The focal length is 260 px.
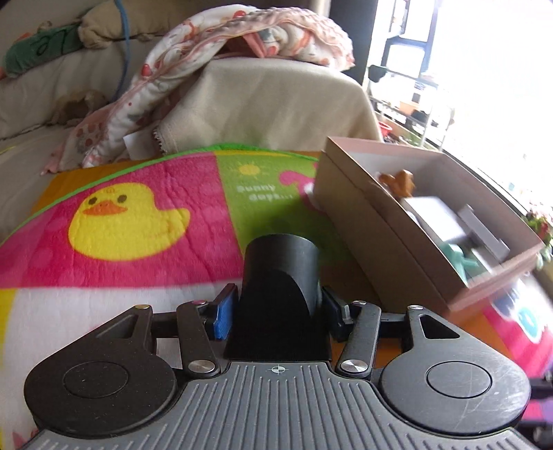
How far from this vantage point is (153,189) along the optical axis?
0.815 feet

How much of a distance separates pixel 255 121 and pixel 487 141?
2.25 metres

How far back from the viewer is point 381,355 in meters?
0.14

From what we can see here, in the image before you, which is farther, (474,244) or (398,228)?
(474,244)

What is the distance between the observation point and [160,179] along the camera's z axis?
26.5 centimetres

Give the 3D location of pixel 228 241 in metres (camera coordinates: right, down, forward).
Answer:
(-0.040, 0.010, 0.208)

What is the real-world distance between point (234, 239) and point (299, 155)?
0.657 feet

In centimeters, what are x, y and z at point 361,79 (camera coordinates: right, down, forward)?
(33.2, -58.6, 85.7)

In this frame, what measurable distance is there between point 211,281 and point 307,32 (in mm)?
397

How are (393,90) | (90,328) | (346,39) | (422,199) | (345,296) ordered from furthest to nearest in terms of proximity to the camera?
1. (393,90)
2. (346,39)
3. (422,199)
4. (345,296)
5. (90,328)

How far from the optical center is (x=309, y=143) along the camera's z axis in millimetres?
395

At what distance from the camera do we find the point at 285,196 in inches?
10.64

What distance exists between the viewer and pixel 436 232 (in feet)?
0.70

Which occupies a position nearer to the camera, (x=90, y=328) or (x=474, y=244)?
(x=90, y=328)

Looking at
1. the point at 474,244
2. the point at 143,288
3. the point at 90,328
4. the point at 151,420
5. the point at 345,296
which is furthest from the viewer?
the point at 474,244

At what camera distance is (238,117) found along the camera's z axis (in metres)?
0.34

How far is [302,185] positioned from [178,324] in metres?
0.24

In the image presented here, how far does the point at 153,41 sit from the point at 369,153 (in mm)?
851

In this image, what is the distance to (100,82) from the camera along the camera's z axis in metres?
0.64

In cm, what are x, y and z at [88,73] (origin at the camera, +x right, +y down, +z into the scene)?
(-66.6, -54.7, 60.5)

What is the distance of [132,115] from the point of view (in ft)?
1.05

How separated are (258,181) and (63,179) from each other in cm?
27.5
